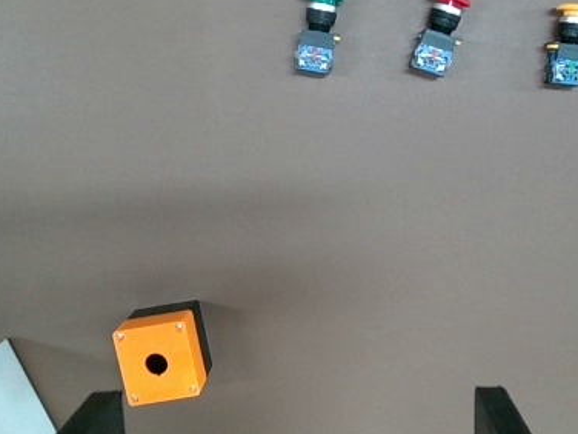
Input: how far ahead of the gripper tips is the orange box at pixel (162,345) along its axis
Round it.
Output: Something like 39 centimetres.
Input: Which side would I find the orange box on relative to my fingers, left or right?
Output: My answer: left.
